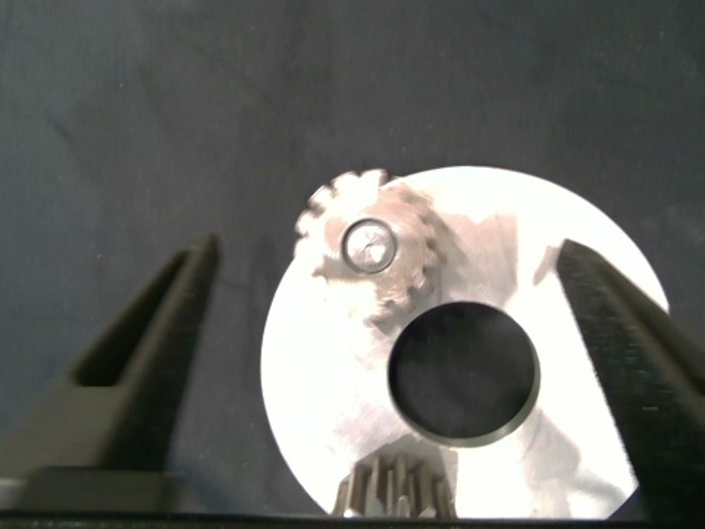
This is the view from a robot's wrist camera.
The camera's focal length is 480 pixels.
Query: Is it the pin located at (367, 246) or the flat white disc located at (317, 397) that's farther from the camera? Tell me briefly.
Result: The more distant is the flat white disc.
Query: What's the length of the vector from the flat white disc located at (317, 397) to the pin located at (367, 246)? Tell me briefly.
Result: approx 0.058 m
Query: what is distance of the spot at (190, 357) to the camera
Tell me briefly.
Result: About 0.103 m from the camera.
